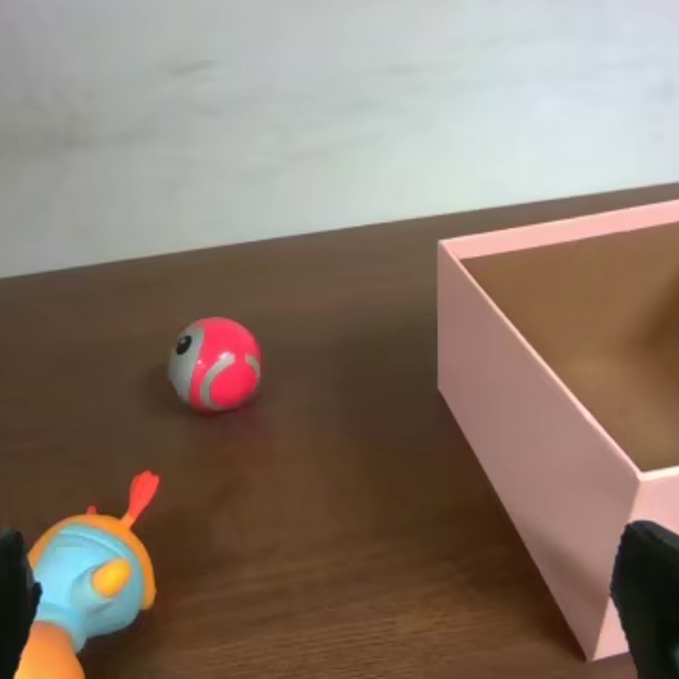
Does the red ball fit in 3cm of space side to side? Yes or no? no
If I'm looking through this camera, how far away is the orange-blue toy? Around 24.6cm.
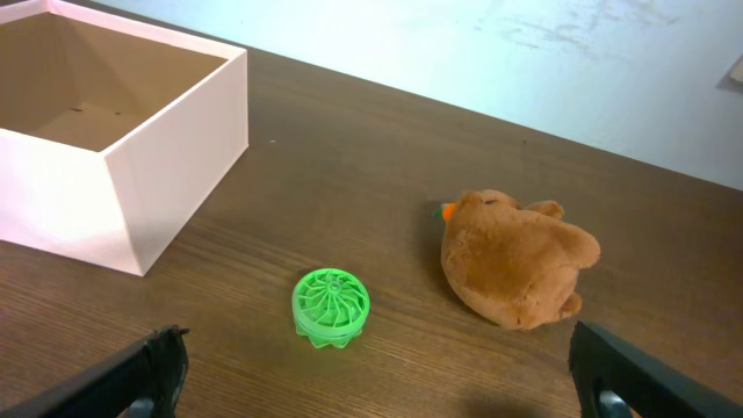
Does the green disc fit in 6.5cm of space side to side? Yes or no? yes
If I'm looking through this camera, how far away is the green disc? Around 24.7cm.
